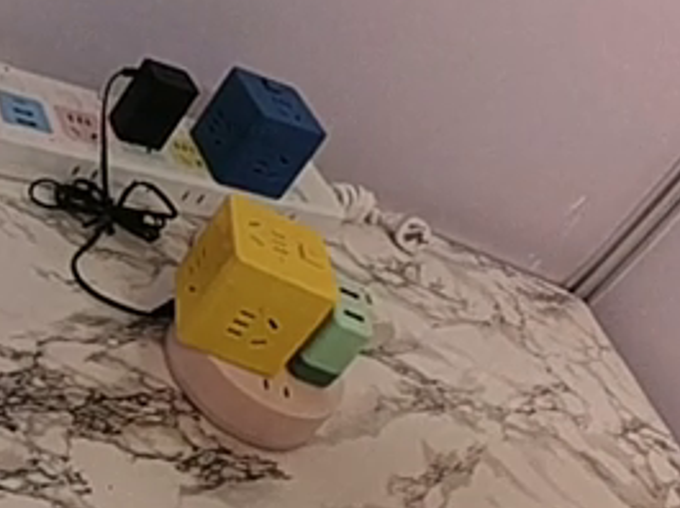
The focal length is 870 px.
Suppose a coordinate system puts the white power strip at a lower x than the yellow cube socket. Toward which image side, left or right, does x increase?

Right

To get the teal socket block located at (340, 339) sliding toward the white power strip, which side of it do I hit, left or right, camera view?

Right

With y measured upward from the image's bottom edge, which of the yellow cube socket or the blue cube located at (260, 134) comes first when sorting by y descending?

The blue cube

